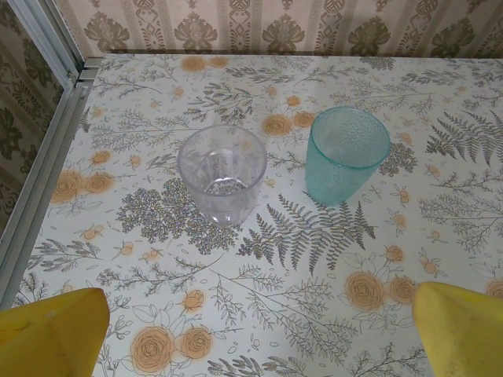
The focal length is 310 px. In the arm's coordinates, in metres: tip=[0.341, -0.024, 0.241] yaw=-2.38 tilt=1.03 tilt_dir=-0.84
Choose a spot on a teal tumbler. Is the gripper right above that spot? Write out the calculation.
Teal tumbler: pixel (350, 144)
Going straight down, the gripper lands at: (250, 359)
Gap right in the picture ≈ 0.112 m
Gap up in the picture ≈ 0.209 m
Picture right, in the arm's axes = (cos(yaw), sin(yaw)) = (cos(-2.38), sin(-2.38)) = (-0.724, -0.690)
Picture up, in the arm's axes = (-sin(yaw), cos(yaw)) = (0.690, -0.724)
Move = gap right · picture right + gap up · picture up = 0.112 · (-0.724, -0.690) + 0.209 · (0.690, -0.724) = (0.063, -0.229) m
Goal = tip + move = (0.341, -0.024) + (0.063, -0.229) = (0.404, -0.253) m
Length of the move = √(0.063² + (-0.229)²) = 0.238 m
Lined up (within 0.02 m)? 0.238 ≥ 0.02, so no
